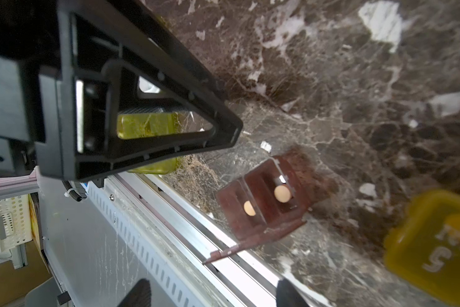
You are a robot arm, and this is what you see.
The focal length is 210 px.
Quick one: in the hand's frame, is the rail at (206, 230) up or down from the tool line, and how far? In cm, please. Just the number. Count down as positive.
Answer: 5.2
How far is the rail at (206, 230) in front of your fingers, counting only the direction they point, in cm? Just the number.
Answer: 9.7
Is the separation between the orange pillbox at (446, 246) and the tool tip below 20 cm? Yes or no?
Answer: yes
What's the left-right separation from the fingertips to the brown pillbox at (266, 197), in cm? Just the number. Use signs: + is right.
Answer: 3.5
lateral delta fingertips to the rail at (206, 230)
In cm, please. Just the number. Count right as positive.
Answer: -0.6
